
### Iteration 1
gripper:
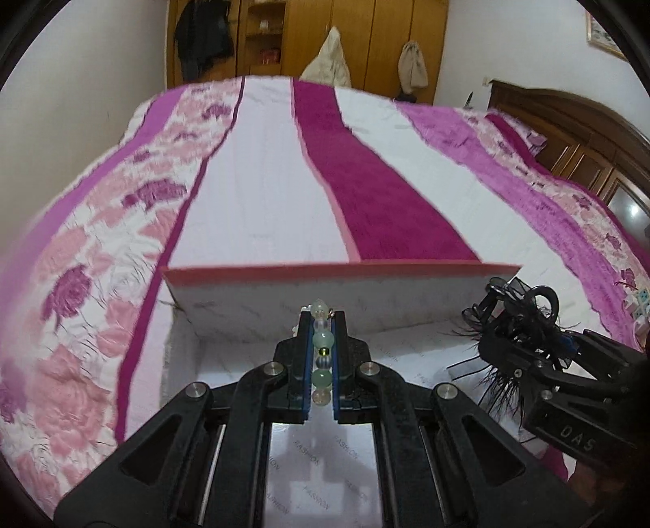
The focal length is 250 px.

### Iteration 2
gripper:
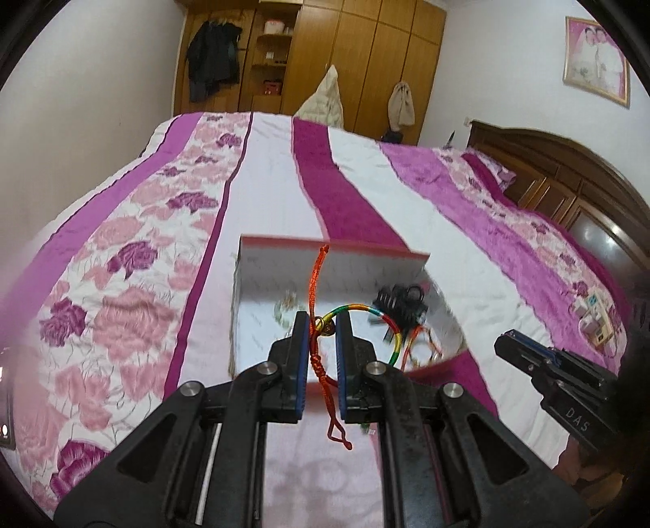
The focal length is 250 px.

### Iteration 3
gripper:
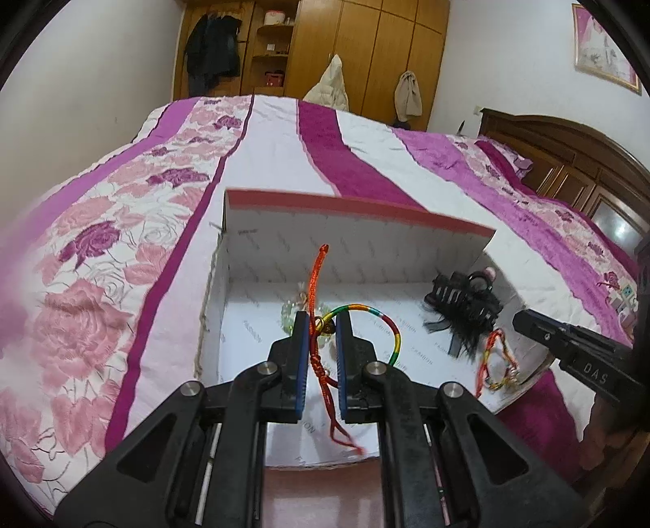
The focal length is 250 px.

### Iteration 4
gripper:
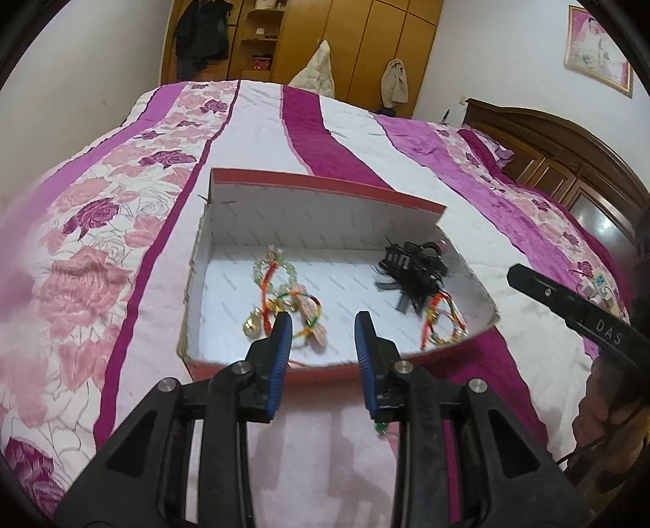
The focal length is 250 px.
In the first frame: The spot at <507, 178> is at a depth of 638 mm.
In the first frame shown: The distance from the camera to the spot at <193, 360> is 156 mm.
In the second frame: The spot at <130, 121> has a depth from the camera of 1490 mm.
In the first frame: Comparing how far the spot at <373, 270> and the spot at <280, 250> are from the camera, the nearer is the spot at <373, 270>.
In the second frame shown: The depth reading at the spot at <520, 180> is 1135 mm.
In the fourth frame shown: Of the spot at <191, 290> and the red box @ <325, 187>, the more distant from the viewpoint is the red box @ <325, 187>.
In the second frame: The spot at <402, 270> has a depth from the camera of 361 mm.
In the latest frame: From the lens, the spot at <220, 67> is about 2016 mm away.
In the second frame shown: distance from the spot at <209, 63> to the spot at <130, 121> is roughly 1122 mm
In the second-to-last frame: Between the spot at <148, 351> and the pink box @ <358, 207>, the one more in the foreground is the spot at <148, 351>.
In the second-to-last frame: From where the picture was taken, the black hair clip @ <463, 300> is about 203 mm away.
